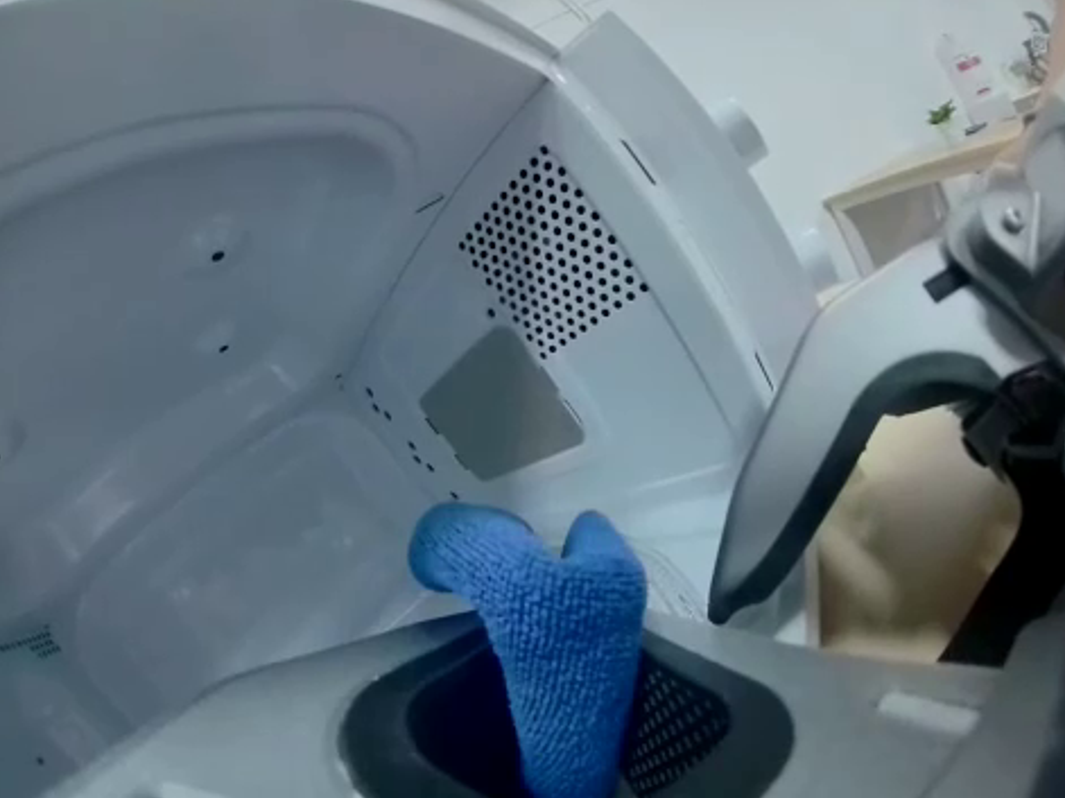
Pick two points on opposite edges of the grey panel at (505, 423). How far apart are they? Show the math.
True size ~ 7.1 cm
Endpoints: (459, 358), (534, 463)
Size in pixels = sqrt((534 - 459)**2 + (463 - 358)**2) = 129 px
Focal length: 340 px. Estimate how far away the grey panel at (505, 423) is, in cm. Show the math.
Depth = focal length * true size / size in pixels = 340 * 7.1 / 129 = 18.7 cm
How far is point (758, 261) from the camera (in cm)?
12.1
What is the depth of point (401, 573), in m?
0.258
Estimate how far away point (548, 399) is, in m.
0.163
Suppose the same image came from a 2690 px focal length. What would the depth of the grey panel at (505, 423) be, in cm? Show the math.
Depth = focal length * true size / size in pixels = 2690 * 7.1 / 129 = 148.1 cm
